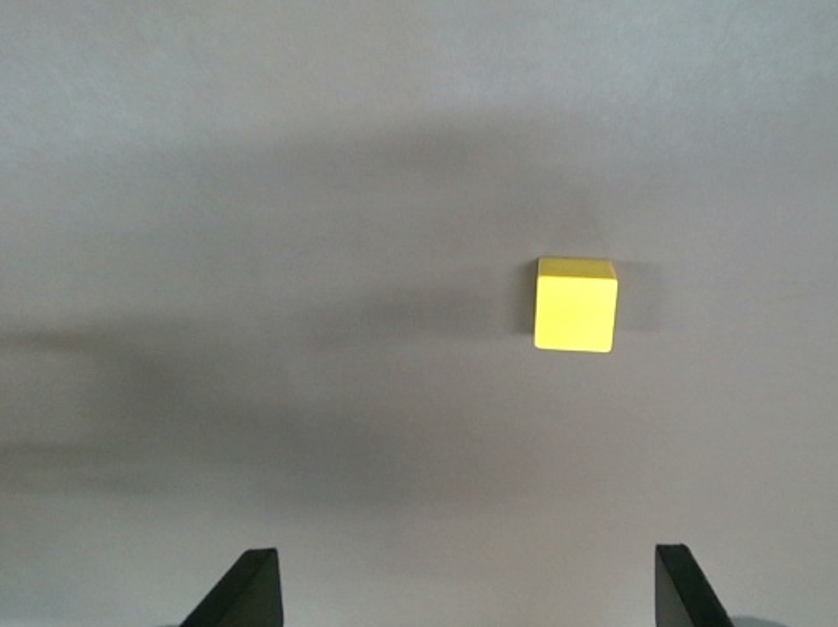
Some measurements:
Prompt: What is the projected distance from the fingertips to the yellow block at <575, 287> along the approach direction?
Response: 23.7 cm

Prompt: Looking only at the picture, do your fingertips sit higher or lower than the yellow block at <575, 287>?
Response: Lower

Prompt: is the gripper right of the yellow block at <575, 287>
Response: No

